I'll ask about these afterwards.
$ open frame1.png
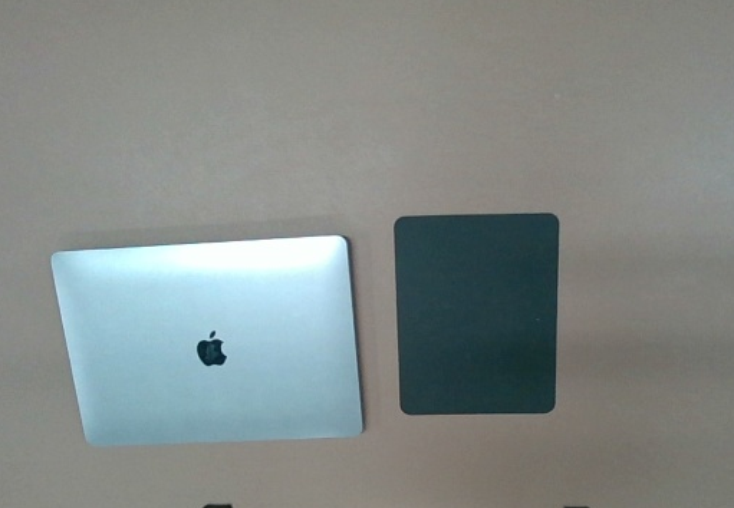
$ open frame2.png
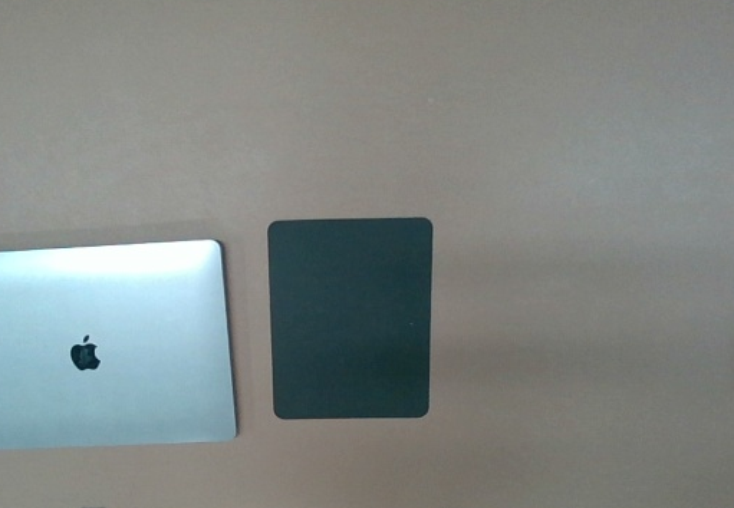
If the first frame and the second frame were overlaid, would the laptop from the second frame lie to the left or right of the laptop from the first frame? Left
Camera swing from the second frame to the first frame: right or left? Left
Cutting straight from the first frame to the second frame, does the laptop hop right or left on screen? Left
